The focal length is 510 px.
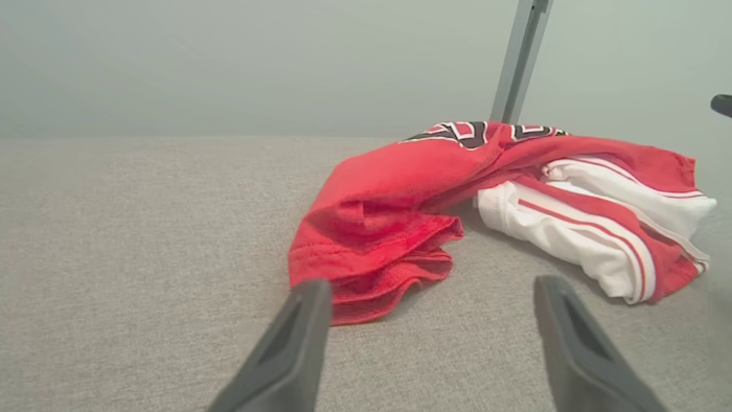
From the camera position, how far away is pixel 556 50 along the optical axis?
2.799ft

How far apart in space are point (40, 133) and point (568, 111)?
2.629 ft

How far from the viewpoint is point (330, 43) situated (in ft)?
2.427

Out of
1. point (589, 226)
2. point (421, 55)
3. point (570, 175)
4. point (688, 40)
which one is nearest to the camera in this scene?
point (589, 226)

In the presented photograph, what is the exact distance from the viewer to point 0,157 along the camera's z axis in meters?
0.376

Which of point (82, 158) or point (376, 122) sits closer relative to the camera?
point (82, 158)

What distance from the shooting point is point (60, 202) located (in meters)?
0.320

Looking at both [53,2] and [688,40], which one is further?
[688,40]

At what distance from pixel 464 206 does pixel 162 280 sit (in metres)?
0.201

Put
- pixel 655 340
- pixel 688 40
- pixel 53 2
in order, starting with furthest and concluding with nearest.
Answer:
1. pixel 688 40
2. pixel 53 2
3. pixel 655 340

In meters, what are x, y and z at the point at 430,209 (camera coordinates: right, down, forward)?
(0.040, 0.002, 0.316)

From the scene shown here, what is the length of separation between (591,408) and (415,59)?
2.488ft

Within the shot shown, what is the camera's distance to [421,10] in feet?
2.469

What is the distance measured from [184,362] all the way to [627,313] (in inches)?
9.52

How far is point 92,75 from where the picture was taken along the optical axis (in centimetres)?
67.6

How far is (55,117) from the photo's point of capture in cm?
68.8

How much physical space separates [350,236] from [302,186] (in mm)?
130

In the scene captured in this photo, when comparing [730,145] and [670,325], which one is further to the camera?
[730,145]

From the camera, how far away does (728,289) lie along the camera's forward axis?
335 millimetres

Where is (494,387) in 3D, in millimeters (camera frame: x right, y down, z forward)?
(59, 84, 228)

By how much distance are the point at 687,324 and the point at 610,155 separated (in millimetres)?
143

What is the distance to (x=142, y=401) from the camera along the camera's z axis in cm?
20.3

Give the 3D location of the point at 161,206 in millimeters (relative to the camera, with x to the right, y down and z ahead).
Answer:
(-120, 1, 326)
